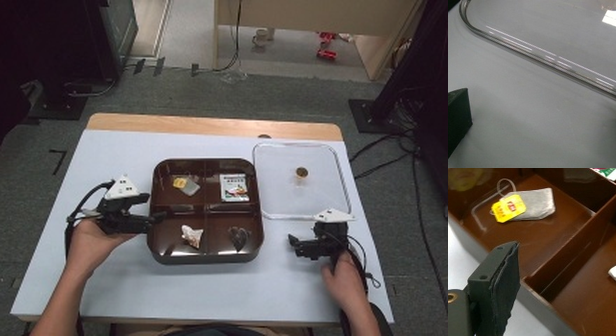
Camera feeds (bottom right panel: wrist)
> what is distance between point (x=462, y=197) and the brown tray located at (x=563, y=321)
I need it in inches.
6.4 inches
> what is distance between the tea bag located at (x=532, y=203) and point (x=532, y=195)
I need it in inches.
0.5 inches
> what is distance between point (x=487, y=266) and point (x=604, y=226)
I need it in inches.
6.2 inches
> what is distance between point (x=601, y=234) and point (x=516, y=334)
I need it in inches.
4.8 inches
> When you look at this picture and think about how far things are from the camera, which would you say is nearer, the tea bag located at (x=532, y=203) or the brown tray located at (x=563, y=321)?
the brown tray
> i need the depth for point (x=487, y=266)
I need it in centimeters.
7.9 centimeters
